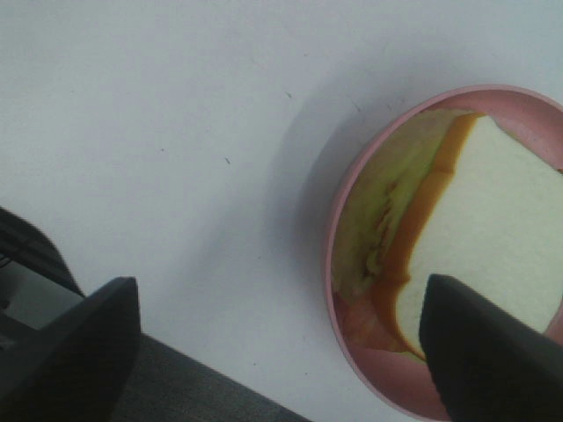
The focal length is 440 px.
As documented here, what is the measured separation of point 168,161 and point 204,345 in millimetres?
113

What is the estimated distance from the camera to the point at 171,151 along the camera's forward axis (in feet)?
0.829

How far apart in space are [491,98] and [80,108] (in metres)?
0.235

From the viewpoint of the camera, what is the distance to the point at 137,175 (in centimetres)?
25.0

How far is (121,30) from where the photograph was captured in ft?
0.791

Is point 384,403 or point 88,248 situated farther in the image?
point 384,403

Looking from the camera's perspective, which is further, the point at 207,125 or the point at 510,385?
the point at 207,125

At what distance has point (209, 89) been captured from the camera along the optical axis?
25.5 centimetres

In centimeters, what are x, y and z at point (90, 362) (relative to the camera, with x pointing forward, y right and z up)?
(9.0, -3.9, -3.4)

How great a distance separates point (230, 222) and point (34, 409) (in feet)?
0.639

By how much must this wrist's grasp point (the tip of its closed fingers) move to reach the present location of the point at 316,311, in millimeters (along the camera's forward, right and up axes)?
(161, 22, -44)

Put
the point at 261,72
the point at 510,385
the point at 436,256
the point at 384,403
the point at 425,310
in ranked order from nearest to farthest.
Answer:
the point at 510,385, the point at 425,310, the point at 436,256, the point at 261,72, the point at 384,403

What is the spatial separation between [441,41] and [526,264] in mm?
147

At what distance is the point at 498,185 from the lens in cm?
24.4

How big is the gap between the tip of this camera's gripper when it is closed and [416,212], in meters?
0.147

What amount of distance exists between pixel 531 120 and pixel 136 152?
0.241m

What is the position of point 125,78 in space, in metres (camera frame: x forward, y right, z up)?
(0.244, -0.086, 0.064)

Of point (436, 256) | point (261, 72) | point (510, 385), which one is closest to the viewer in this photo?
point (510, 385)

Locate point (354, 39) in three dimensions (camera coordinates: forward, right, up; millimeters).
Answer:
(273, 45, 96)

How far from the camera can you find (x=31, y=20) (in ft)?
0.756

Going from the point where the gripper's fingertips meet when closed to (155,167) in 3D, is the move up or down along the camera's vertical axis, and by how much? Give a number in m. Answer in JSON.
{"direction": "up", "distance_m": 0.046}

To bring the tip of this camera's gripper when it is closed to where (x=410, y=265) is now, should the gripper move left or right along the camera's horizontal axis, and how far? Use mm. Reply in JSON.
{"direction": "right", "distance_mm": 68}

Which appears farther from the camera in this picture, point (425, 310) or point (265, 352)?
point (265, 352)

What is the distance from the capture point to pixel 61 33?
0.769ft

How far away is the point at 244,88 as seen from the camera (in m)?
0.259

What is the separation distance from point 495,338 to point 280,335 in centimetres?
20.5

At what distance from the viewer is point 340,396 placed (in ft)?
0.957
